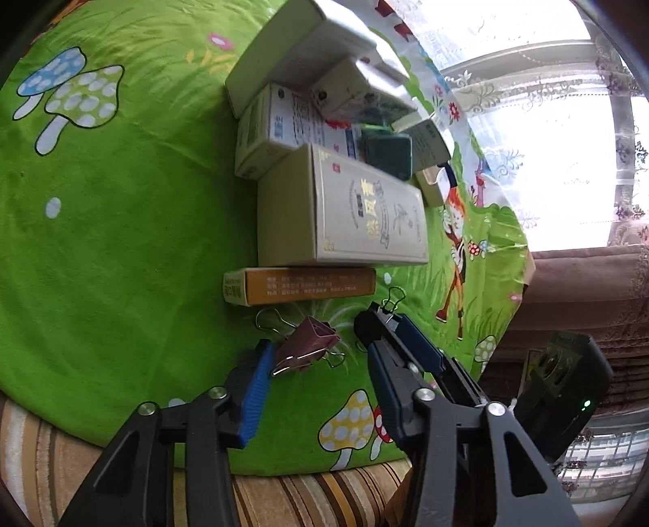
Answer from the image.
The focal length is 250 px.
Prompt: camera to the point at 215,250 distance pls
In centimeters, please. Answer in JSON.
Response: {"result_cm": 11.6}

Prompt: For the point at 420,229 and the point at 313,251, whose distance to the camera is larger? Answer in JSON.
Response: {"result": "point at 420,229"}

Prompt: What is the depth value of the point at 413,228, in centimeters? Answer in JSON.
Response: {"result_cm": 14.0}

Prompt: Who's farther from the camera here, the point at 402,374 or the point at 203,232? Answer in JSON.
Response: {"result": "point at 203,232"}

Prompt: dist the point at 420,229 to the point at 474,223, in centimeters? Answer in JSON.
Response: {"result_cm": 37.4}

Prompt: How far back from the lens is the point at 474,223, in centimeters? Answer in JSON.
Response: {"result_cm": 41.9}

